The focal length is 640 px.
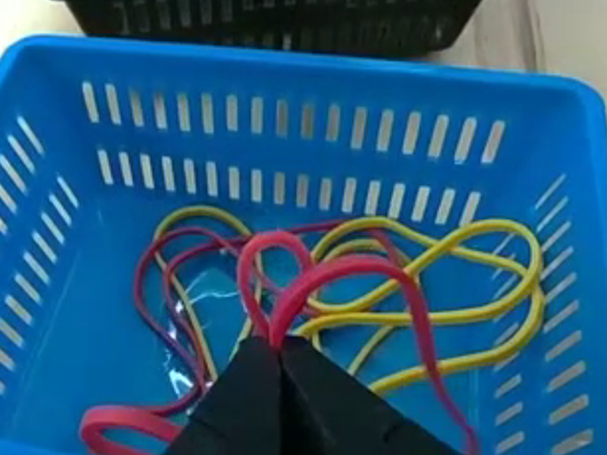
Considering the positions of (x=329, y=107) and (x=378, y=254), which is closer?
(x=329, y=107)

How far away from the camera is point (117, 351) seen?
6.88 inches

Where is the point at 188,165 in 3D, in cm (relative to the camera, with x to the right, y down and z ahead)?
(-3.5, -1.9, 19.4)

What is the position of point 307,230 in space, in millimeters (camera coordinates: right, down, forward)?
(0, 1, 200)

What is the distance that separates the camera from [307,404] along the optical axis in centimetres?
8.0

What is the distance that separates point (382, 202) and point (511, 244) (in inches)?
1.53

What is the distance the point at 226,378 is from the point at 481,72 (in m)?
0.113

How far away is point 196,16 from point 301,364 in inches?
5.91

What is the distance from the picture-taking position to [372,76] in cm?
16.7

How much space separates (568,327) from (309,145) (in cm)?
8.1

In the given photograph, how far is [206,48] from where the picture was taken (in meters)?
0.168

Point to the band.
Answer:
(125, 418)

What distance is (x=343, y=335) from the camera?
0.594 ft

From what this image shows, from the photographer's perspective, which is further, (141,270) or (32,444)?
(141,270)

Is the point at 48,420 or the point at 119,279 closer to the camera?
the point at 48,420

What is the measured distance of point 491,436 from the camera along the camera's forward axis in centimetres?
16.4

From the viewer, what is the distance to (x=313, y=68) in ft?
0.546

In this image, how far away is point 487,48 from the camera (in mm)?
260
